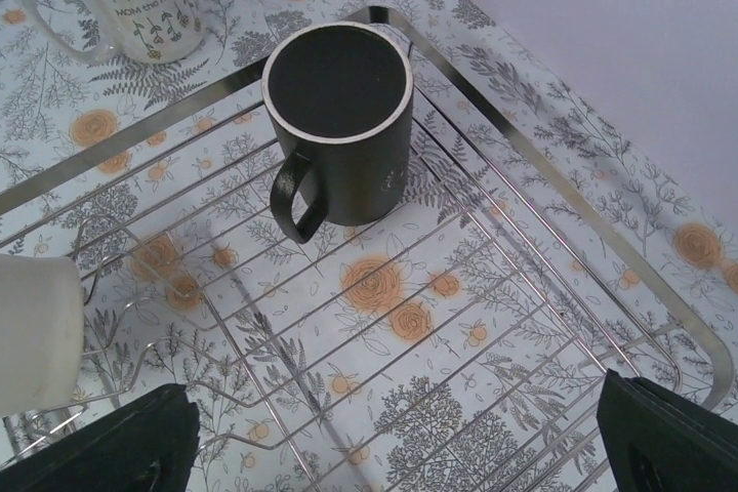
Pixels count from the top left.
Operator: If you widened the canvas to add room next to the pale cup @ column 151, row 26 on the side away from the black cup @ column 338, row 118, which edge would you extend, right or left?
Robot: left
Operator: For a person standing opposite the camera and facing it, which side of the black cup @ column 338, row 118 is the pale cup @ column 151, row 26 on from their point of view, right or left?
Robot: right
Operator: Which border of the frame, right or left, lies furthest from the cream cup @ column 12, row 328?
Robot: right
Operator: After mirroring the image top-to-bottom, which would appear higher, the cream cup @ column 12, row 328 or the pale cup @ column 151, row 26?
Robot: the cream cup
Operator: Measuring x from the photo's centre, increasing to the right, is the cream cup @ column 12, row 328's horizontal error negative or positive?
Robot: negative
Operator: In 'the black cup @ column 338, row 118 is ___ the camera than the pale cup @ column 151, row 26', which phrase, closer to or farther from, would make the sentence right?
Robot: closer to
